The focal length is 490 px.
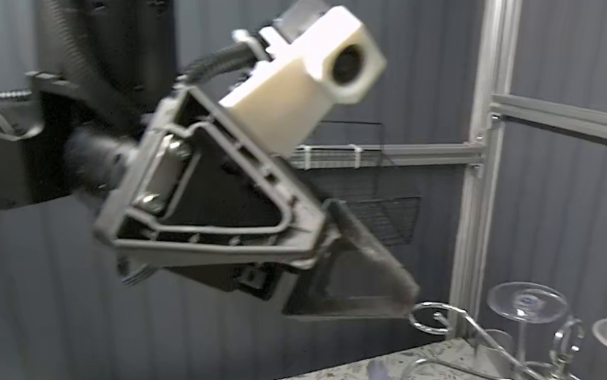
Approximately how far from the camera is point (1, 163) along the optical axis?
30.7 centimetres

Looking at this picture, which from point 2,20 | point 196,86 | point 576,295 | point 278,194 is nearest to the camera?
point 278,194

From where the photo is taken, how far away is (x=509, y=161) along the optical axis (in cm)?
90.4

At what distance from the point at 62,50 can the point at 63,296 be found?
601 mm

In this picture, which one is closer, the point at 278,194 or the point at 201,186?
the point at 278,194

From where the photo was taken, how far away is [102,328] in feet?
2.696

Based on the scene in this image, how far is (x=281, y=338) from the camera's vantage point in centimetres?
92.3

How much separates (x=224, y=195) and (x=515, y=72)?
82.8 cm

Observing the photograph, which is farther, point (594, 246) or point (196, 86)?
point (594, 246)

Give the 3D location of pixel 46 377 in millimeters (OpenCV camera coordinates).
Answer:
(-389, 277, 815)

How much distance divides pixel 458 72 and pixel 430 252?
1.095 feet

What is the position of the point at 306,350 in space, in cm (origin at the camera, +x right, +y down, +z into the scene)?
(0.8, 29.3, 94.1)

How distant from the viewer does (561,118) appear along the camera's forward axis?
2.472 ft

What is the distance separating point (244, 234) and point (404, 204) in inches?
30.66

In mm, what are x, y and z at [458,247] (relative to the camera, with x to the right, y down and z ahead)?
(330, 115, 1000)

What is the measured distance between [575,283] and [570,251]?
0.171 ft

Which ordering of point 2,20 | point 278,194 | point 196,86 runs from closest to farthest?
point 278,194 → point 196,86 → point 2,20

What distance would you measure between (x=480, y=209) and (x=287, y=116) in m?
0.804

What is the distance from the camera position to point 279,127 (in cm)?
25.6

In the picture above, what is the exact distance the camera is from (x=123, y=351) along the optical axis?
0.841 m

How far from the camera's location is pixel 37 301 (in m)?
0.787

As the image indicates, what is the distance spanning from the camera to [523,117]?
2.745ft
